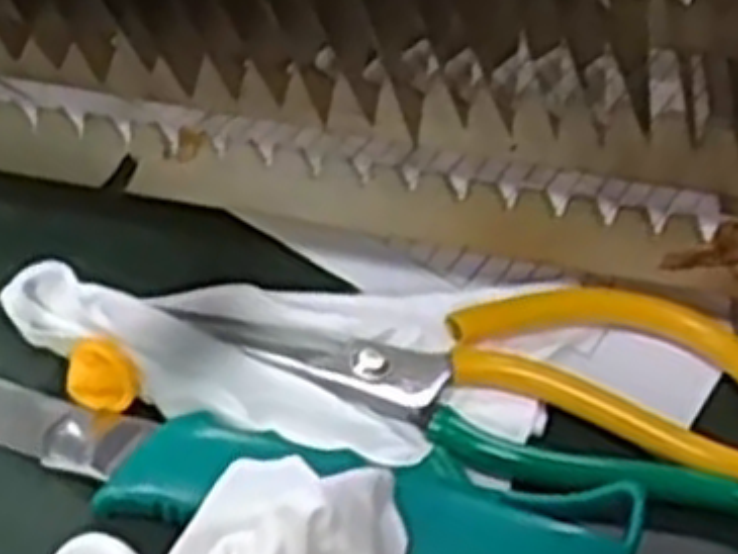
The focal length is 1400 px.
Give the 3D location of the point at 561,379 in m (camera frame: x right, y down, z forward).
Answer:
(0.053, 0.028, 0.397)

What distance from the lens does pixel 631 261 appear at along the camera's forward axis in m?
0.409

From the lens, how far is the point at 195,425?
0.369 meters

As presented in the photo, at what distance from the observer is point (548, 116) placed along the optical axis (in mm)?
425

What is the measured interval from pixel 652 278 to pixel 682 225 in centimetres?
2.1

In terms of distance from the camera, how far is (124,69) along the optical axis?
1.392ft

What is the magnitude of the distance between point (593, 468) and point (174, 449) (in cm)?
11.1

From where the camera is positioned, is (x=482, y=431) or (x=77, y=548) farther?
(x=482, y=431)

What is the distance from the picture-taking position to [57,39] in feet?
1.319

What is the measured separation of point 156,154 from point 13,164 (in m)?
0.044

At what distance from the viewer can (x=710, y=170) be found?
0.428m

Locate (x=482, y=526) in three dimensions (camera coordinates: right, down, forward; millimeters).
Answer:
(27, 61, 355)

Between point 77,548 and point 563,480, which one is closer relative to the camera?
point 77,548

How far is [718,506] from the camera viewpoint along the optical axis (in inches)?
15.09

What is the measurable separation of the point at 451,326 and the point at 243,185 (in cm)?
7.2

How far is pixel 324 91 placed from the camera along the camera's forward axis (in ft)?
1.334

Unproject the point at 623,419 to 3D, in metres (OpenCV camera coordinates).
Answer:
(0.069, 0.038, 0.393)

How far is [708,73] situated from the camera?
0.491m

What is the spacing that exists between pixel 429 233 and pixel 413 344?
0.034 m

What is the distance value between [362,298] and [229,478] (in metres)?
0.081
